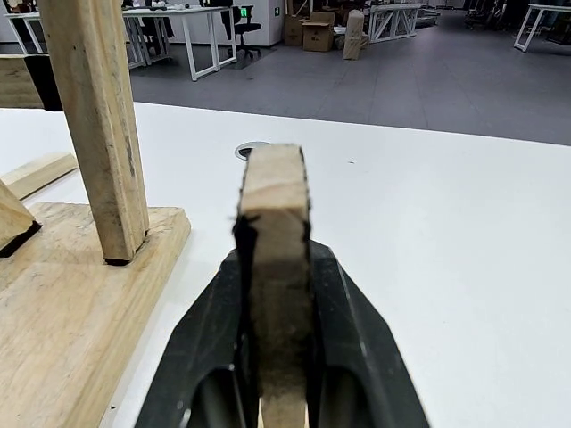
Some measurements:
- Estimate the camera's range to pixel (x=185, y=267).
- 0.214 m
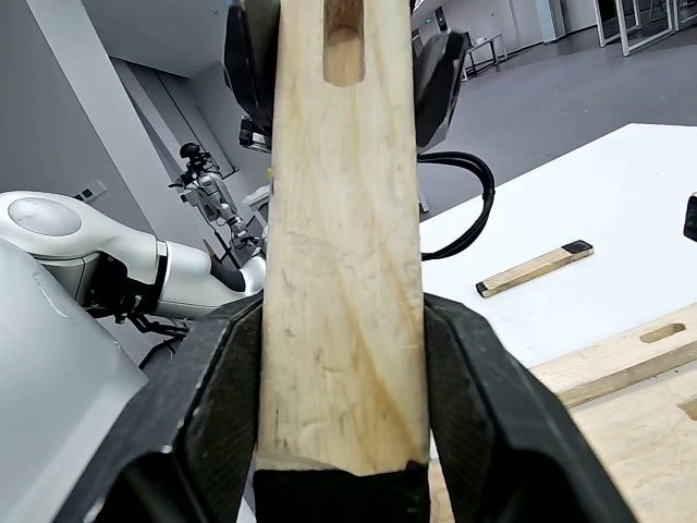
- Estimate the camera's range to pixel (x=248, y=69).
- 0.099 m
